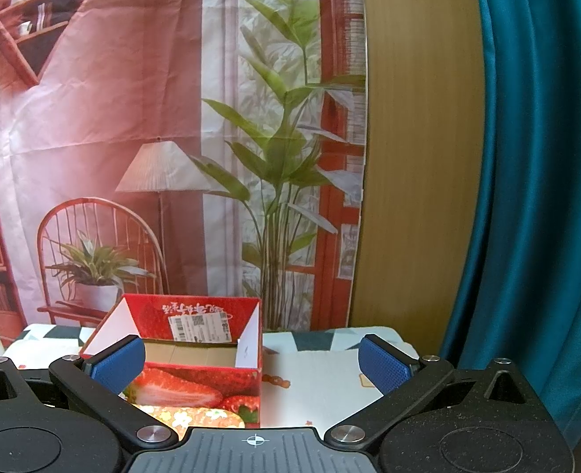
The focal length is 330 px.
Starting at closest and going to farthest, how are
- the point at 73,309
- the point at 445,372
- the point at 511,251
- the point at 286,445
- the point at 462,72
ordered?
1. the point at 286,445
2. the point at 445,372
3. the point at 511,251
4. the point at 462,72
5. the point at 73,309

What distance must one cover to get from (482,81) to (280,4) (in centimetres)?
56.8

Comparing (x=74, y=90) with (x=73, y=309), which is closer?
(x=74, y=90)

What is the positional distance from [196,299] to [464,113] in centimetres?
82.1

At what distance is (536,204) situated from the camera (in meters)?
0.452

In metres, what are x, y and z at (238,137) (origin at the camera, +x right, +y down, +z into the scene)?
(-0.118, -0.234, 0.749)

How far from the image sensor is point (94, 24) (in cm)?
60.3

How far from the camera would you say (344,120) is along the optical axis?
0.759 metres

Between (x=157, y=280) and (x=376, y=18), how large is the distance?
89.8cm

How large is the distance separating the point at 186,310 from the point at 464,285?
2.063 feet

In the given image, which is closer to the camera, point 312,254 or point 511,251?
point 511,251

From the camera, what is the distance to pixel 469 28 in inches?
26.80

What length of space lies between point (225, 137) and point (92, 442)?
2.501 ft

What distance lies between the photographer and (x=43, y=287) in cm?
81.0

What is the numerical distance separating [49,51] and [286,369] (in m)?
1.005

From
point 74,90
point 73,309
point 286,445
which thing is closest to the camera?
point 286,445

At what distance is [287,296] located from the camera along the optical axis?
2.925 feet

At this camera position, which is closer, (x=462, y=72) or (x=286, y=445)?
(x=286, y=445)

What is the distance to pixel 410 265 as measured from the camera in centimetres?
87.8

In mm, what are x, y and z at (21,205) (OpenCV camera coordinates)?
(-771, -106, 722)

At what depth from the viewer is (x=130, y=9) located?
0.606m

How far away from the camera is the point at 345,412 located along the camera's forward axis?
0.539 meters

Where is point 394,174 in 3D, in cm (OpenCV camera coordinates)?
(26.3, -15.6, 79.7)
